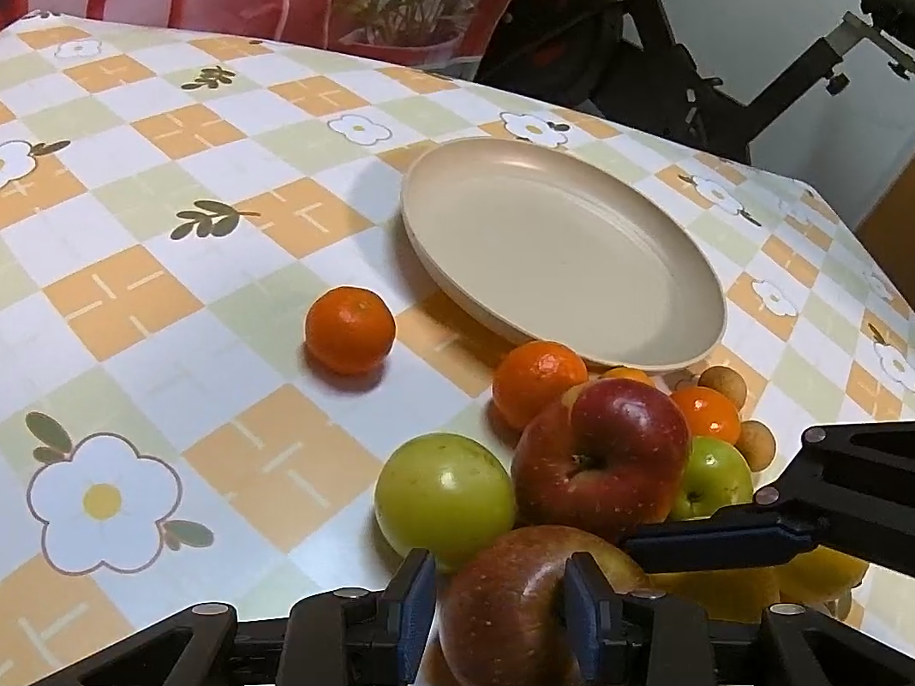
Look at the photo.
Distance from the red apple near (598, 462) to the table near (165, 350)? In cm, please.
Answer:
approx. 17.5 cm
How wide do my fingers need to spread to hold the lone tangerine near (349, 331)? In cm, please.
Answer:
approx. 3.7 cm
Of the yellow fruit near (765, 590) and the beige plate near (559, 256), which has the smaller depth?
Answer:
the yellow fruit
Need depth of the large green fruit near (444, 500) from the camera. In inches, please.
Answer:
approx. 7.8 in
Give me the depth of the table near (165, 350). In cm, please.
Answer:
approx. 23.6 cm
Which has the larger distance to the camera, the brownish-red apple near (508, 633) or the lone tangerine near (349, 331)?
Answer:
the lone tangerine
